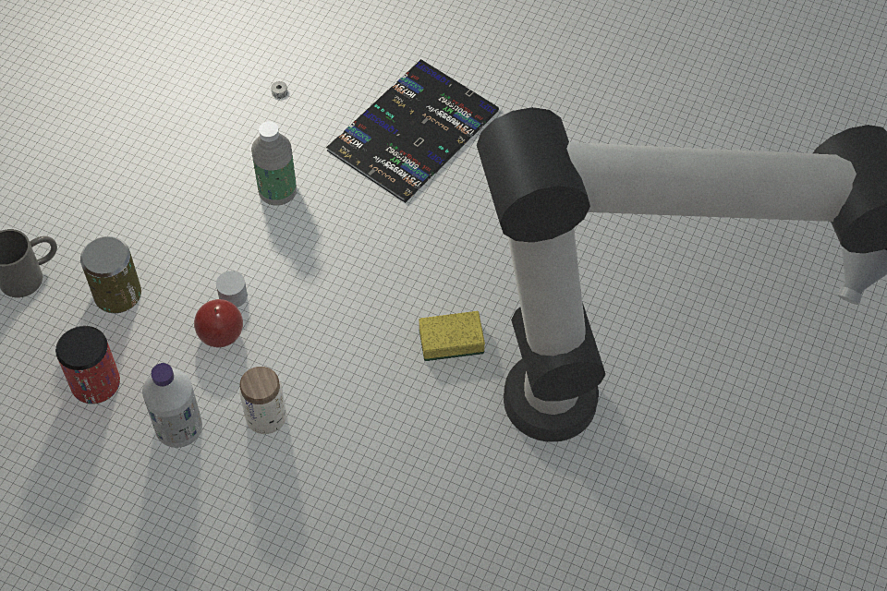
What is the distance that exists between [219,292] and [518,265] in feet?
2.007

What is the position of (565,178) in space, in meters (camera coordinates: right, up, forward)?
(0.135, 0.130, 1.636)

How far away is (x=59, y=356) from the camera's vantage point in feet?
6.882

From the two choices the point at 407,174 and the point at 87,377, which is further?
the point at 407,174

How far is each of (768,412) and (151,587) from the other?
928 millimetres

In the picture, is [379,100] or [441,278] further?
[379,100]

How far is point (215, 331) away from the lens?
2184 mm

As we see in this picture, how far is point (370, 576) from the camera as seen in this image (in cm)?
204.0

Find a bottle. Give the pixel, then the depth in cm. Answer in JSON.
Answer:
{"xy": [273, 165], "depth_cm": 228.9}

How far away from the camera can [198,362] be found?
2.221 metres

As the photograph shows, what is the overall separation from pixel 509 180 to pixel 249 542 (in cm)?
72.4

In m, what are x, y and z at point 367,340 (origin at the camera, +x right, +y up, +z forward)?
(-0.116, -0.068, 2.244)

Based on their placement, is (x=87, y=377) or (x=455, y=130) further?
(x=455, y=130)

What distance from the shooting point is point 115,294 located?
2.217 metres

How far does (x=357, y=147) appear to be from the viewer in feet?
7.974

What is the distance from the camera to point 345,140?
2.437 m

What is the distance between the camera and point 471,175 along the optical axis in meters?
2.413

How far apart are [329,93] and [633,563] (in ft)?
3.166
